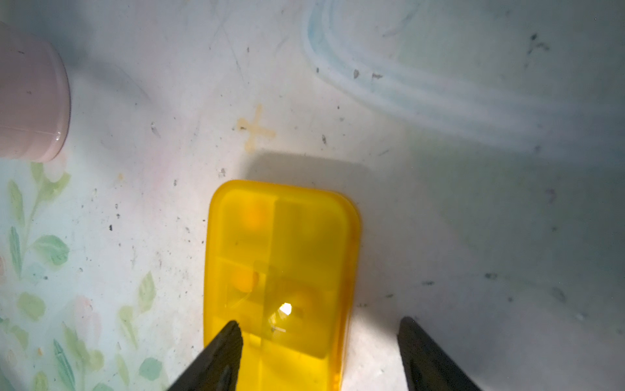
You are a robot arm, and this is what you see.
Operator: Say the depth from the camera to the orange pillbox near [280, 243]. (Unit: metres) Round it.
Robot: Looks like 0.10 m.
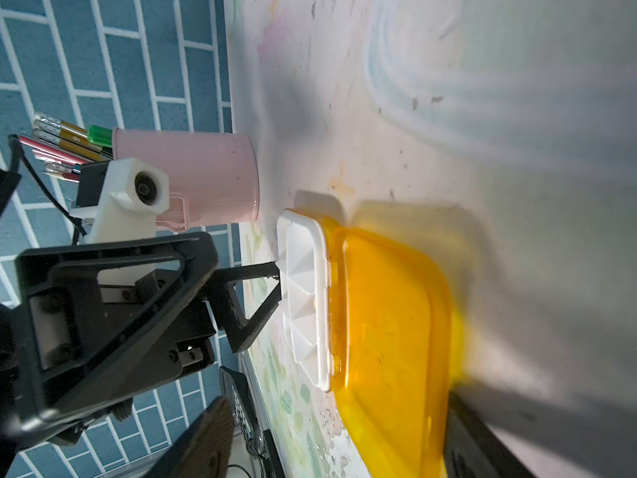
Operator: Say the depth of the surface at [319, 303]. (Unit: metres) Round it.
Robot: Looks like 0.13 m.
